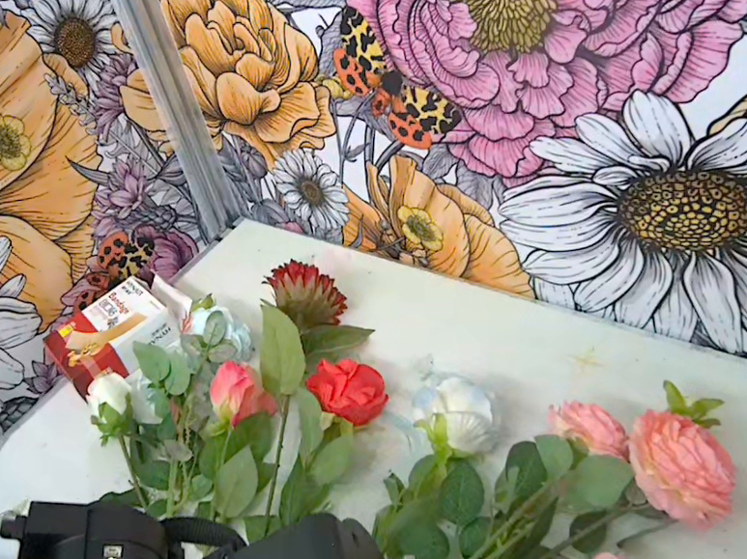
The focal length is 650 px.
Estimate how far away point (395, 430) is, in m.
0.613
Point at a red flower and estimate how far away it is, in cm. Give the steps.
Pixel: (348, 385)
Opposite edges: (315, 372), (383, 407)
Size in the image = √((383 − 315)² + (407 − 372)²) = 76 px
True size ≈ 7.0 cm
Depth = focal length × true size / size in the image = 650 × 7.0 / 76 = 59.9 cm
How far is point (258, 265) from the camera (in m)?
0.857
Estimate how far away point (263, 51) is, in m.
0.754
